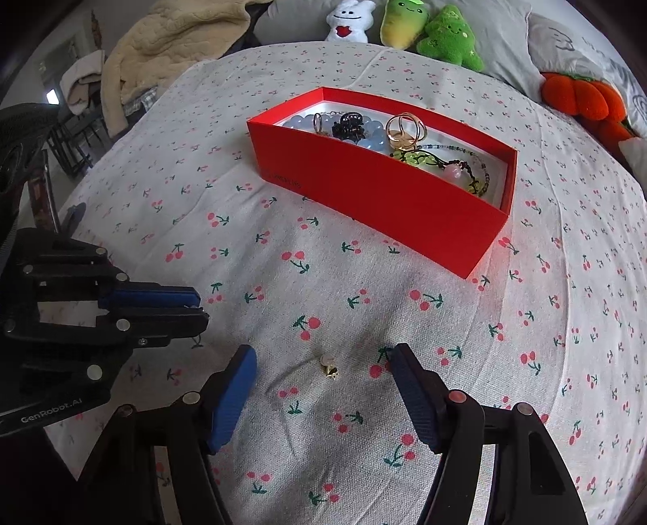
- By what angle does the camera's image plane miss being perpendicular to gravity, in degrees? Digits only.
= 34
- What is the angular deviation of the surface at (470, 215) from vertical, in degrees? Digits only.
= 3
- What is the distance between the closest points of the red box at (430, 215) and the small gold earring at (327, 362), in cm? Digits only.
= 7.8
